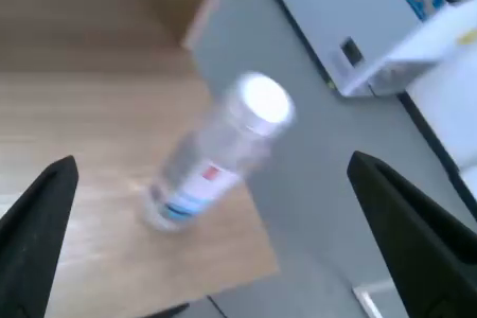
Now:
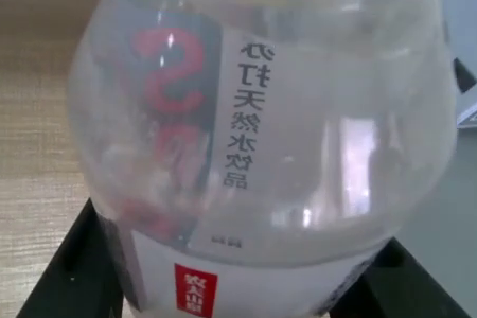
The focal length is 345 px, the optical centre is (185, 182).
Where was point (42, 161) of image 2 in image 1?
[69, 122]
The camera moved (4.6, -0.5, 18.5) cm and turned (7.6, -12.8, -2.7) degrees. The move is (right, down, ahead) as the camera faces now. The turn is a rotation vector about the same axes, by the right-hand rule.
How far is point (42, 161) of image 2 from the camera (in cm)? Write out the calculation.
In image 1: (69, 122)
Lens distortion: small
With the camera's turn undone = (69, 122) rotated by (-7.6, 12.8, 2.7) degrees = (153, 167)
Parallax in x = 153 - 42 = 111 px
Pixels from centre = 153 - 185 = -32 px
Depth = (focal length * move right - pixels from centre * move ahead) / parallax = (345 * 4.6 - (-32) * 18.5) / 111 = (1587 - (-592)) / 111 = 2179 / 111 = 19.6 cm
